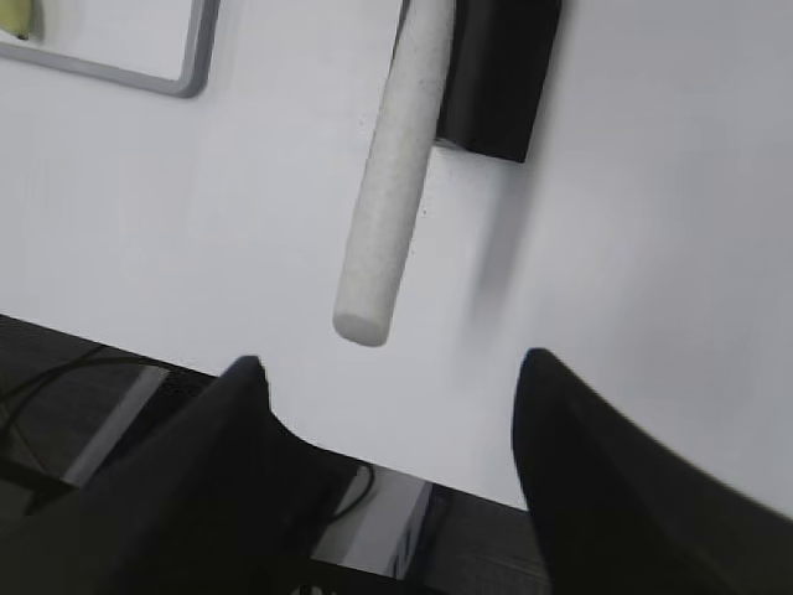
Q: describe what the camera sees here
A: A pale cylindrical rod and a black block sit on a white tabletop, with two dark gripper fingers in the foreground and a grey-rimmed tray at the top left.
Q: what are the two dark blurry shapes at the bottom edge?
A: They look like the gripper's own fingers.
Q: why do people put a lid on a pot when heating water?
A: It keeps the heat and steam in, so the water boils faster.
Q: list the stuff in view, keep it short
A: pale rod, black block, white table, grey-rimmed tray, yellow-green object, dark gripper fingers, cables
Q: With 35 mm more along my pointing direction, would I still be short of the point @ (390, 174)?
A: Yes
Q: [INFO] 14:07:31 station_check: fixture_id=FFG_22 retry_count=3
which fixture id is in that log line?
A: The fixture id is FFG_22.
